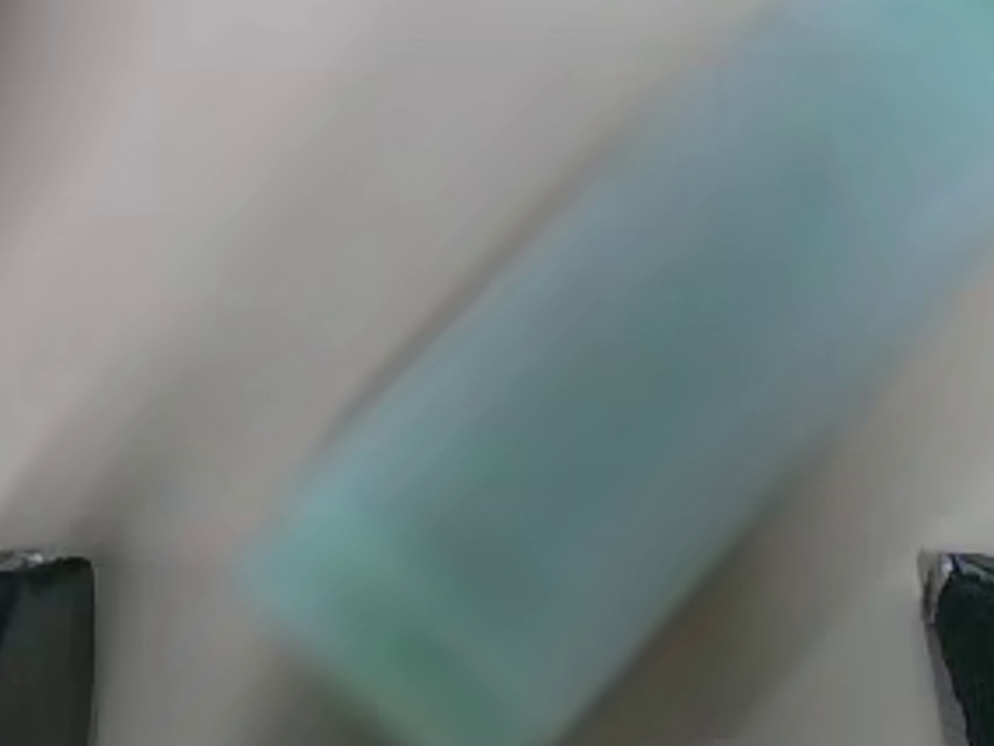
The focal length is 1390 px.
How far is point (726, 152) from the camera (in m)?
0.097
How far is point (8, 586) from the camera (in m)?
0.078
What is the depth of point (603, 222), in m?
0.098
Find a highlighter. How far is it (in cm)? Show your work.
Pixel: (764, 288)
Edge pixels: (690, 81), (939, 302)
Apparent span = sqrt((939 - 690)**2 + (302 - 81)**2) = 333 px
Real span ~ 2.4 cm
Distance = focal length * real span / apparent span = 1390 * 2.4 / 333 = 10.0 cm
